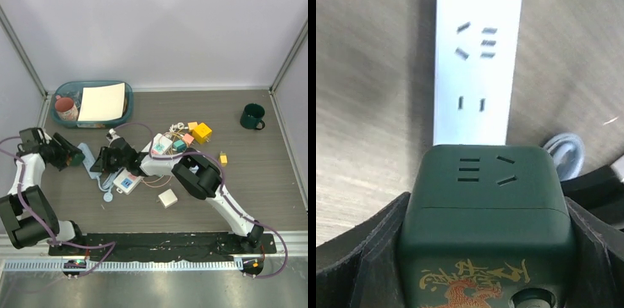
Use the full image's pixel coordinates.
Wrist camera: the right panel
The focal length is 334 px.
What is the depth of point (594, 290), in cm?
8.0
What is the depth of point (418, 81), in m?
0.21
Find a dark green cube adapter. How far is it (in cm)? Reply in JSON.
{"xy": [486, 233], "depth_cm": 9.7}
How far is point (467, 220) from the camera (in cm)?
10.1
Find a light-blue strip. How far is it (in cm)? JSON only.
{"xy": [476, 72], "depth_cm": 19.8}
